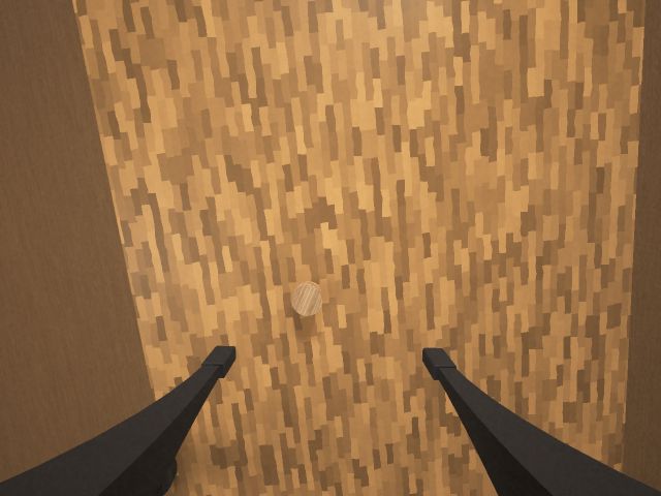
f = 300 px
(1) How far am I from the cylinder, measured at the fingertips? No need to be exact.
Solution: ~0.26m.
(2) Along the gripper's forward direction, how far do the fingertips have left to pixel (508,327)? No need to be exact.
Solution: ~0.29m.
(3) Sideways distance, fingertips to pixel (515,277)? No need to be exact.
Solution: 0.27m right.
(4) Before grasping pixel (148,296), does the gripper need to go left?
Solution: Yes.
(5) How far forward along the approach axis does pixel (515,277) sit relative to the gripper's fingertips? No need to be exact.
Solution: ~0.29m.
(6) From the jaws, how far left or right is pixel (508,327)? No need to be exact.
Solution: 0.27m right.
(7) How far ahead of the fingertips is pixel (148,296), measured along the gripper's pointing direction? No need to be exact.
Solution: ~0.27m.
